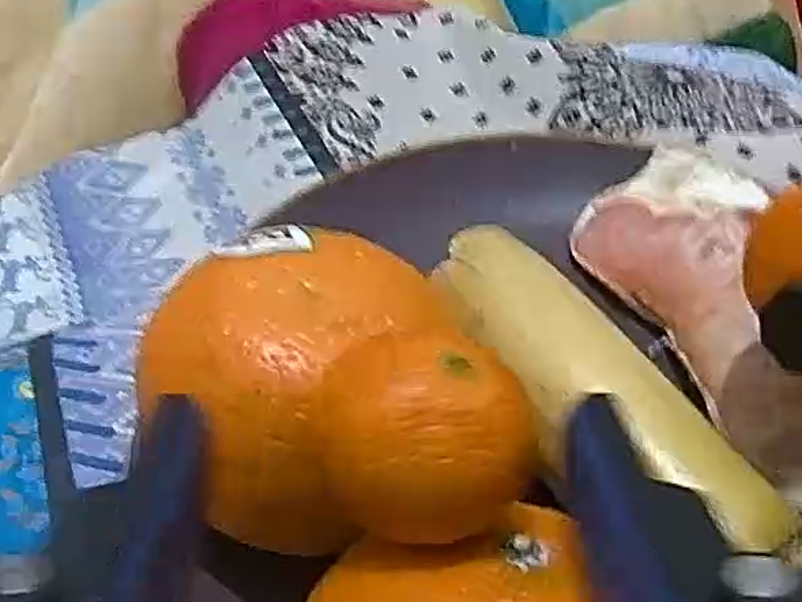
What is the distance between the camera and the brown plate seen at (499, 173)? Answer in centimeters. Roughly 24.9 cm from the viewpoint.
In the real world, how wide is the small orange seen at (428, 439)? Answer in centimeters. My estimate is 3.1 cm.
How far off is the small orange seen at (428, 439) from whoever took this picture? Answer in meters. That's 0.111 m.
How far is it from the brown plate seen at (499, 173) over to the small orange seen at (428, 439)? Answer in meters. roughly 0.147 m
